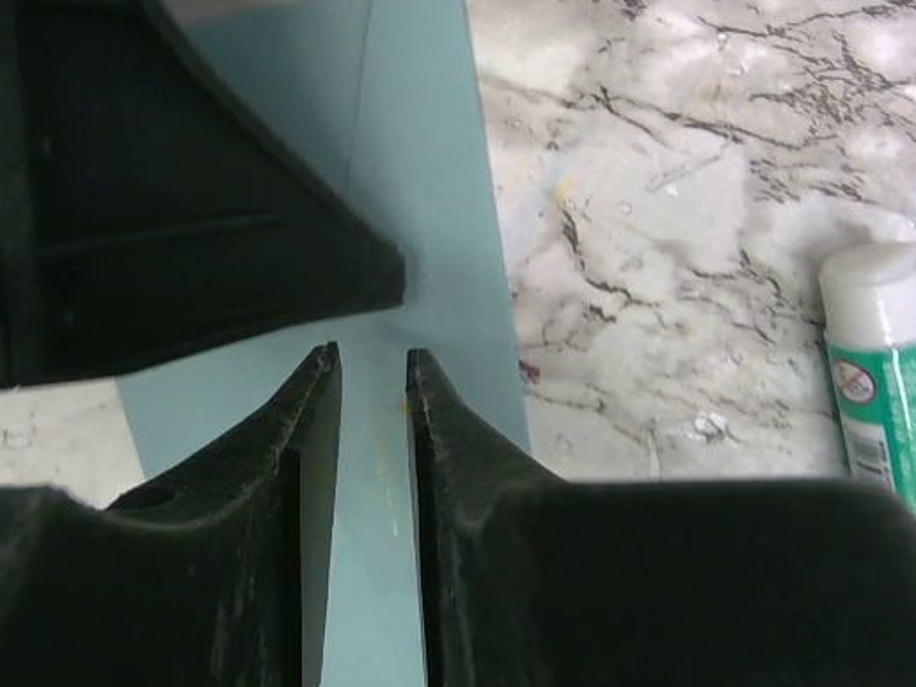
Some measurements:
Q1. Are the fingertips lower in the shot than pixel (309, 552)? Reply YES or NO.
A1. NO

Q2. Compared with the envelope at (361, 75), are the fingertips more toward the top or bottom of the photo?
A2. bottom

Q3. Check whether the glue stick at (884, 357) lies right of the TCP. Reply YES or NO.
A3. YES

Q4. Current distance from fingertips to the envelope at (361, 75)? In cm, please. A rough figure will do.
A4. 7 cm

